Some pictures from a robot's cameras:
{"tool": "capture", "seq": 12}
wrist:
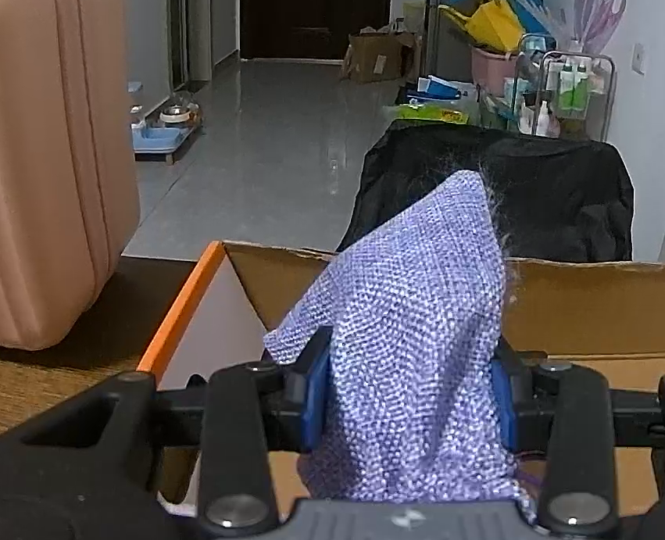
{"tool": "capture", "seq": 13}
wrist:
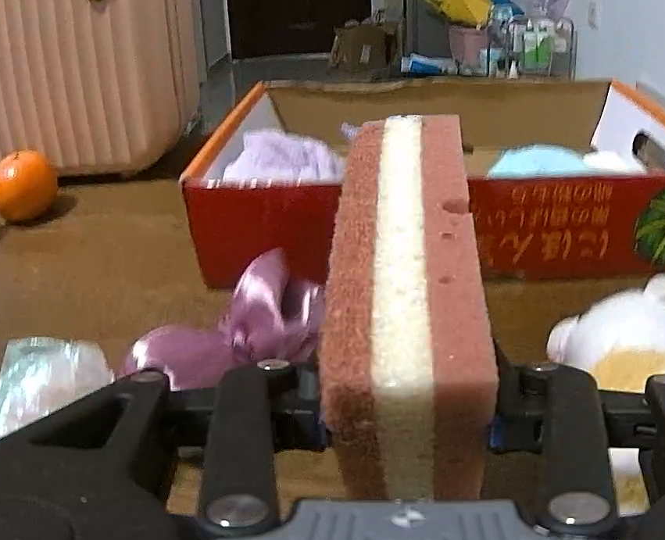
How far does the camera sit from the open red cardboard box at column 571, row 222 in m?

around 0.31 meters

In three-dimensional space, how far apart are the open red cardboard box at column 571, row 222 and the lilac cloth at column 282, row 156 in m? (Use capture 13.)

around 0.17 meters

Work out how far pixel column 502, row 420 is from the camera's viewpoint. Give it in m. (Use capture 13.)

around 0.11 meters

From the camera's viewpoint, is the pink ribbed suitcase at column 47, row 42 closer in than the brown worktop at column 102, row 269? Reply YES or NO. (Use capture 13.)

NO

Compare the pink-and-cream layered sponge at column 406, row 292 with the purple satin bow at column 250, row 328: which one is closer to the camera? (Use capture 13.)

the pink-and-cream layered sponge

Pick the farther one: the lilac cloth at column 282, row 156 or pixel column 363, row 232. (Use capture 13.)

the lilac cloth at column 282, row 156

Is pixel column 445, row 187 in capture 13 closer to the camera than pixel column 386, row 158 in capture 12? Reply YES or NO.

YES

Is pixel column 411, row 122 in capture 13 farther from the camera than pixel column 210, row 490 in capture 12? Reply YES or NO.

YES

